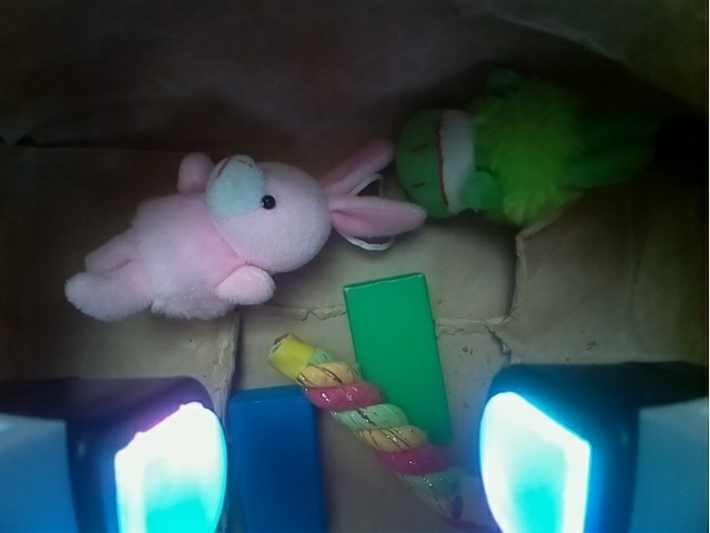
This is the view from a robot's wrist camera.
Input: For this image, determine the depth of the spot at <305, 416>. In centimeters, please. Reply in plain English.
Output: The spot at <305, 416> appears at a camera distance of 13.1 centimeters.
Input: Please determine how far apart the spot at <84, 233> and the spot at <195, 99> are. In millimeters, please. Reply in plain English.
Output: As the crow flies, the spot at <84, 233> to the spot at <195, 99> is 71 millimeters.
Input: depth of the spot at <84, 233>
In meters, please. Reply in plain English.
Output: Along the camera's viewing axis, the spot at <84, 233> is 0.144 meters out.
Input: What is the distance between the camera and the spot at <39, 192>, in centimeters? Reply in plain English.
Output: From the viewpoint of this photo, the spot at <39, 192> is 14.3 centimeters away.
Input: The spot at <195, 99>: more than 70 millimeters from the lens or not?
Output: yes
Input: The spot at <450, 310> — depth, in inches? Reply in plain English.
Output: Measured from the camera, the spot at <450, 310> is 5.7 inches away.
